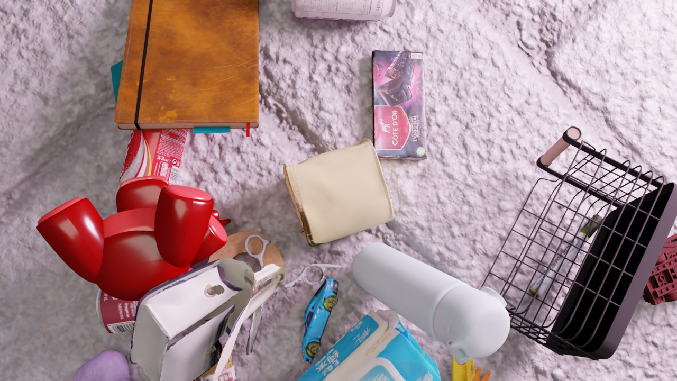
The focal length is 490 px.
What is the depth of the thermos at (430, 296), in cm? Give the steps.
Edge pixels: (368, 244), (500, 347)
Actual size across the line of sight ~ 18.6 cm
Size in the image = sqrt((500 - 368)**2 + (347 - 244)**2) = 167 px
Depth = focal length * actual size / size in the image = 490 * 18.6 / 167 = 54.6 cm
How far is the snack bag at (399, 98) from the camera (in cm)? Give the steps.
Edge pixels: (399, 51), (400, 158)
Actual size across the line of sight ~ 14.8 cm
Size in the image = sqrt((400 - 399)**2 + (158 - 51)**2) = 107 px
Depth = focal length * actual size / size in the image = 490 * 14.8 / 107 = 67.8 cm
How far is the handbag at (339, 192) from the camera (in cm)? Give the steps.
Edge pixels: (295, 207), (384, 178)
Actual size across the line of sight ~ 11.8 cm
Size in the image = sqrt((384 - 295)**2 + (207 - 178)**2) = 94 px
Depth = focal length * actual size / size in the image = 490 * 11.8 / 94 = 61.5 cm
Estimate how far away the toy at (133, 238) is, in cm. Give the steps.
Edge pixels: (72, 270), (207, 192)
Actual size across the line of sight ~ 16.8 cm
Size in the image = sqrt((207 - 72)**2 + (270 - 192)**2) = 156 px
Depth = focal length * actual size / size in the image = 490 * 16.8 / 156 = 52.8 cm
